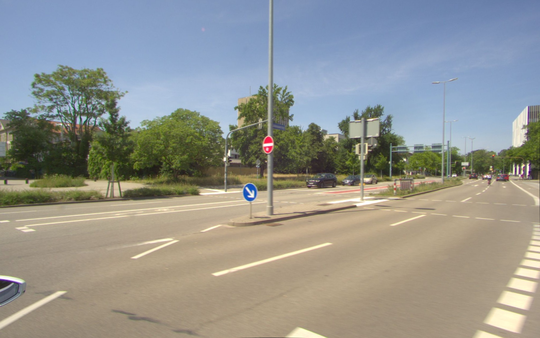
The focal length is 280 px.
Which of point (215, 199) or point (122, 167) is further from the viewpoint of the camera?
point (122, 167)

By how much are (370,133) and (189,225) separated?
11.6m

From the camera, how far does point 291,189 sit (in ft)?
97.1

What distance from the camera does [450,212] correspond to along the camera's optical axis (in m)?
11.2

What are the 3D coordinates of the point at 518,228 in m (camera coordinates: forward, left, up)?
(7.80, -7.01, -1.49)

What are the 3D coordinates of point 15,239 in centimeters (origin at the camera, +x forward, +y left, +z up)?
(670, 618, -153)

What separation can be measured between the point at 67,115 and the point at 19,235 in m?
48.0

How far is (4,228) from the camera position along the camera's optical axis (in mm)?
8192

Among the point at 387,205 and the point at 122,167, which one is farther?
the point at 122,167

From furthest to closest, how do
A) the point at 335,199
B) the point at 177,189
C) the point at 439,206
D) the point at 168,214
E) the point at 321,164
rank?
the point at 321,164, the point at 177,189, the point at 335,199, the point at 439,206, the point at 168,214

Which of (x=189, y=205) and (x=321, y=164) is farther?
(x=321, y=164)

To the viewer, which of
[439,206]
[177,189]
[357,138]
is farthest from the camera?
[177,189]

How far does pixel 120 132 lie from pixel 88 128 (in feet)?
112

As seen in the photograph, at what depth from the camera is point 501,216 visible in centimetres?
1017

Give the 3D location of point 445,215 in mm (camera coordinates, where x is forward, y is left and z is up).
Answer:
(10311, -6555, -1495)

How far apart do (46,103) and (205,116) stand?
98.5 ft

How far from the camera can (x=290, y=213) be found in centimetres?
1030

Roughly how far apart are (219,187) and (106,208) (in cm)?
1550

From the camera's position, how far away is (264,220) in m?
8.83

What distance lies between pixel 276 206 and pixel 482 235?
8662mm

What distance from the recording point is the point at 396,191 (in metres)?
18.1

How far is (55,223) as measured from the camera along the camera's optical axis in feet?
30.2

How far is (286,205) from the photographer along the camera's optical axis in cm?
1429
